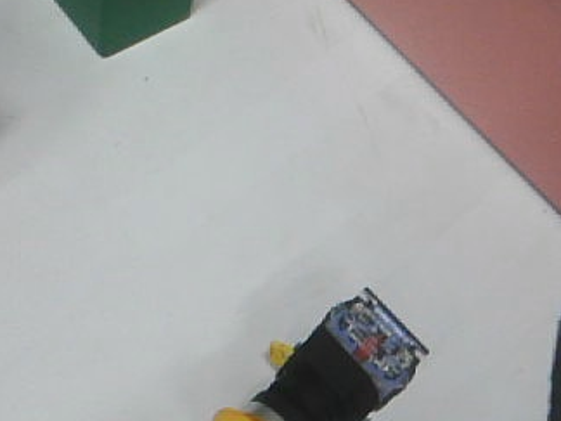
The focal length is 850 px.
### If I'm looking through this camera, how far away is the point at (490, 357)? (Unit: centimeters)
34.3 centimeters

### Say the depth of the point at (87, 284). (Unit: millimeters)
317 millimeters

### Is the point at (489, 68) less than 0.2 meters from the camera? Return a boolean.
false

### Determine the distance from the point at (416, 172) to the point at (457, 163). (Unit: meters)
0.021 meters

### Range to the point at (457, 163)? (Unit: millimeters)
383 millimeters

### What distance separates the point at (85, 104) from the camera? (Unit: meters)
0.352 meters

